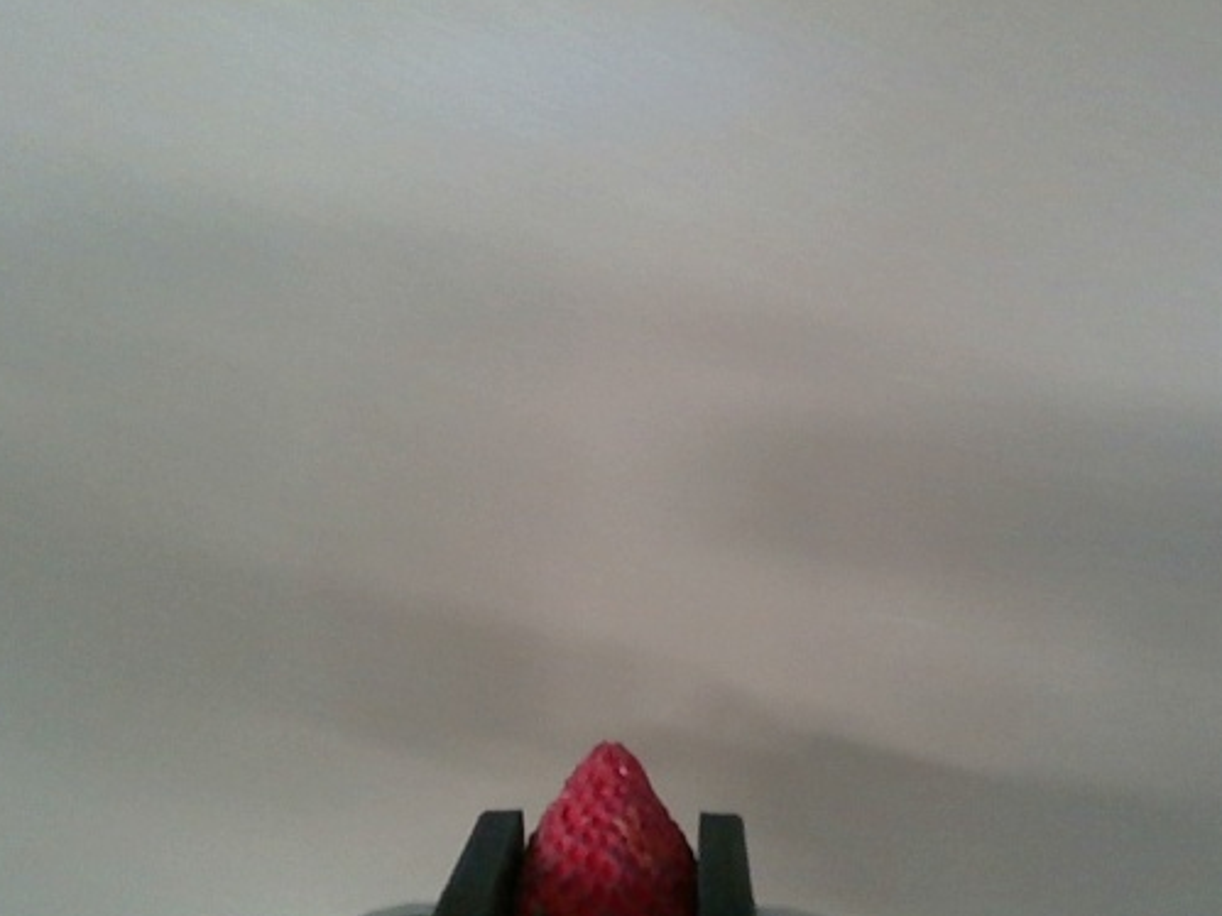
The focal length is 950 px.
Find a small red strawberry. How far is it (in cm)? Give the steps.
Location: (608, 878)
Opposite edges: (520, 876), (696, 885)
Apparent span = √((696 - 520)² + (885 - 876)²) = 176 px
Actual span ≈ 2.5 cm
Distance = focal length · actual span / apparent span = 950 · 2.5 / 176 = 13.5 cm
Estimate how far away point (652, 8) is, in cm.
17.7
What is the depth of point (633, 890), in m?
0.129
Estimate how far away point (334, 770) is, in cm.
23.7
